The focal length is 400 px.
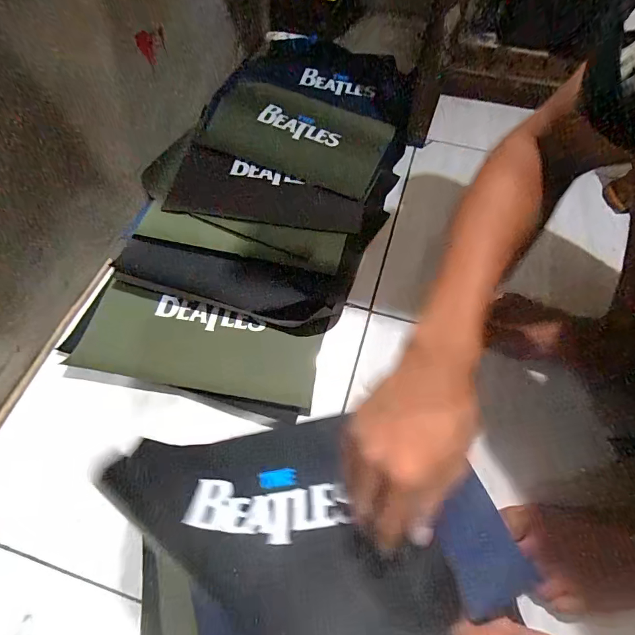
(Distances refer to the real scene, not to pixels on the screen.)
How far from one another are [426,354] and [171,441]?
338mm

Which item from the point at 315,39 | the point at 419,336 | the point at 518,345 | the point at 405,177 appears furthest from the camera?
the point at 315,39

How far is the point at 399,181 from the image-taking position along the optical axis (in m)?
0.700

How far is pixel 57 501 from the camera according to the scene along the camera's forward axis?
44.5 cm

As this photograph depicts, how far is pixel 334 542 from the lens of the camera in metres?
0.329

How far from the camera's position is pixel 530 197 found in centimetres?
32.9

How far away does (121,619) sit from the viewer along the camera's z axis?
15.82 inches

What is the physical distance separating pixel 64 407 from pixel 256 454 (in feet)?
0.892

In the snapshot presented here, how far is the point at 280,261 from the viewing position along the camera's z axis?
1.979 feet

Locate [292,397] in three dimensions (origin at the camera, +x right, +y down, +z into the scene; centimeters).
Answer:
(-3.1, 10.0, 49.5)

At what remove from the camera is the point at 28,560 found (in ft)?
1.362

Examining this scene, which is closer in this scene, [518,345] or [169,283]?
[518,345]

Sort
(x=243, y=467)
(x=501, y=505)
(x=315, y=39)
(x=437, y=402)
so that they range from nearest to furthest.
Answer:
(x=437, y=402) < (x=243, y=467) < (x=501, y=505) < (x=315, y=39)

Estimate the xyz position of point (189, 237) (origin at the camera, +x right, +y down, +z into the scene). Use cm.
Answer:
(-20.4, -12.8, 63.1)

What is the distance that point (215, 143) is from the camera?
0.695 meters

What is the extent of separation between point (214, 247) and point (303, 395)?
0.273m

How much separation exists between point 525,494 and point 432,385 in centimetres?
27.8

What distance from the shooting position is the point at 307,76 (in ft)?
2.772

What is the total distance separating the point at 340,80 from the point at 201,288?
566 millimetres

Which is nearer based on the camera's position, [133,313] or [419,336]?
[419,336]

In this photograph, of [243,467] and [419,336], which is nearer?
[419,336]

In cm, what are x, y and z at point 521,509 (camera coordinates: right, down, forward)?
(22.3, 21.0, 43.4)

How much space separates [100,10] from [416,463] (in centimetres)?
59.1
